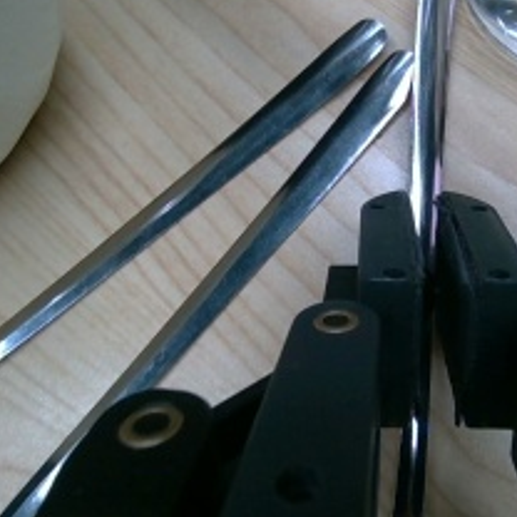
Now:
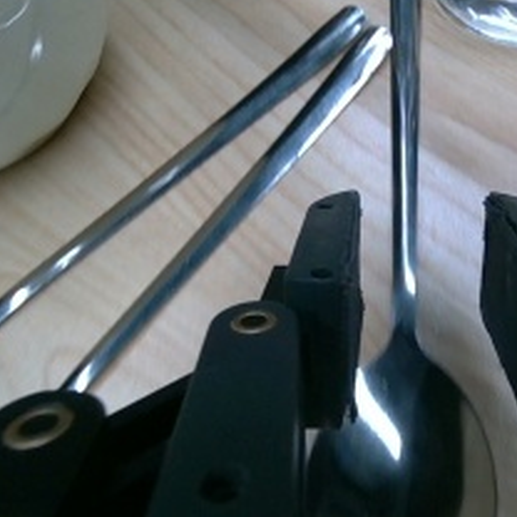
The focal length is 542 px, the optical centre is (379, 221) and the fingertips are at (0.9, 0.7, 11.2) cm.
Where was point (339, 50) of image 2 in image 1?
[354, 76]
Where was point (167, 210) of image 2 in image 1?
[136, 278]
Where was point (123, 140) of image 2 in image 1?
[82, 181]
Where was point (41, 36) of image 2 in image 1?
out of view
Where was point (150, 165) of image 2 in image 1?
[117, 216]
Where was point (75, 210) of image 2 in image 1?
[20, 275]
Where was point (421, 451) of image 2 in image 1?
out of view
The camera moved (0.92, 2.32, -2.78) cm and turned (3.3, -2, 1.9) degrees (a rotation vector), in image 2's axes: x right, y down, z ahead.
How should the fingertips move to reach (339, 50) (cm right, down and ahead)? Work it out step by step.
In image 1: (354, 76)
Lens distortion: small
Without the rotation = (354, 76) rotated by (-3.3, 2, -1.9) degrees = (369, 110)
Disparity in y = 110 - 50 = 60 px
Pixels from centre = 110 - 221 = -111 px
Depth = (focal length · move down - pixels from centre · move ahead) / disparity = (542 · 2.32 - (-111) · (-2.78)) / 60 = (1257.44 - 308.58) / 60 = 948.86 / 60 = 15.8 cm
Right of the camera = (x - centre x) · depth / focal length = (339 - 379) · 15.8 / 542 = -1.2 cm
Down from the camera = (y - centre y) · depth / focal length = (50 - 221) · 15.8 / 542 = -5.0 cm
Offset = (right, down, depth) - fingertips = (-1.2, -5.0, 15.8) - (0.9, 0.7, 11.2) = (-2.1, -5.7, 4.6) cm
Between the fingers? no
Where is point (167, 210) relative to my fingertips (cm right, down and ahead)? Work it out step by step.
In image 1: (136, 278)
Lens distortion: small
Without the rotation = (136, 278) rotated by (-3.3, 2, -1.9) degrees = (159, 316)
Disparity in y = 316 - 210 = 106 px
Pixels from centre = 316 - 221 = 95 px
Depth = (focal length · move down - pixels from centre · move ahead) / disparity = (542 · 2.32 - 95 · (-2.78)) / 106 = (1257.44 - (-264.1)) / 106 = 1521.54 / 106 = 14.4 cm
Right of the camera = (x - centre x) · depth / focal length = (167 - 379) · 14.4 / 542 = -5.6 cm
Down from the camera = (y - centre y) · depth / focal length = (210 - 221) · 14.4 / 542 = -0.3 cm
Offset = (right, down, depth) - fingertips = (-5.6, -0.3, 14.4) - (0.9, 0.7, 11.2) = (-6.5, -1.0, 3.2) cm
Between the fingers? no
